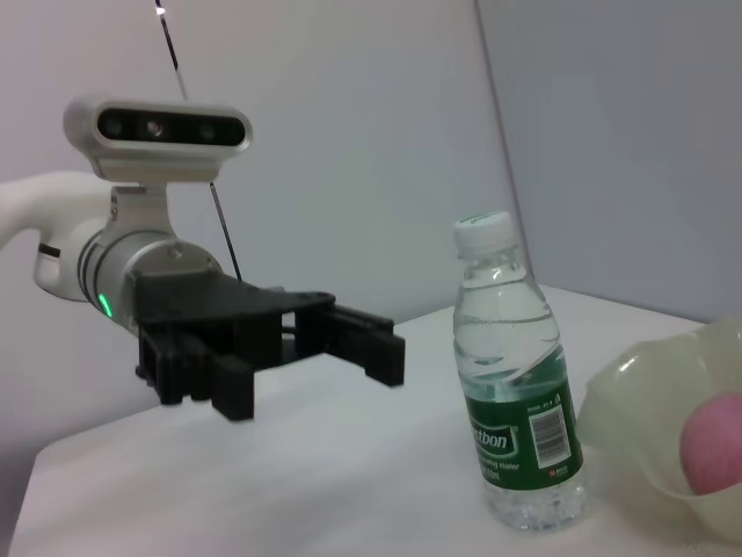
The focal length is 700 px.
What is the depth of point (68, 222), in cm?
43.7
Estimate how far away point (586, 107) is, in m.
0.69
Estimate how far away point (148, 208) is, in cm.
39.0
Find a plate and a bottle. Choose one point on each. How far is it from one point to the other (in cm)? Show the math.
Plate: pixel (649, 418), depth ~ 43.6 cm
Bottle: pixel (518, 384), depth ~ 37.3 cm
Difference across the image ~ 9.7 cm
Depth difference = 43.6 - 37.3 = 6.3 cm
Distance = sqrt(difference across the image**2 + depth difference**2) = sqrt(9.7**2 + 6.3**2) = 11.6 cm
